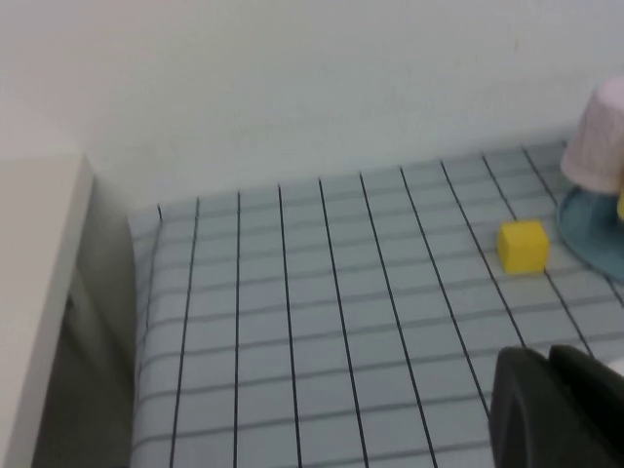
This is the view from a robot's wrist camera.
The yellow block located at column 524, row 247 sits 595 mm from the camera.
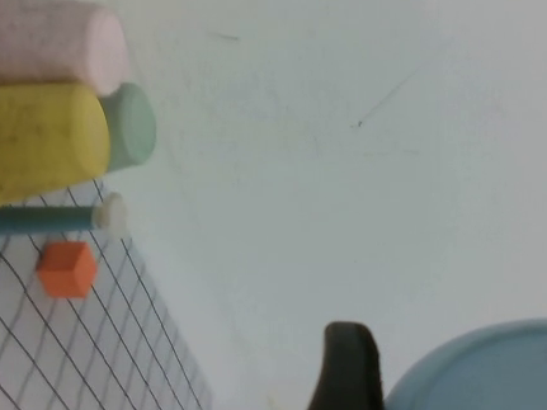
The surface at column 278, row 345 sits 1036 mm from the camera.
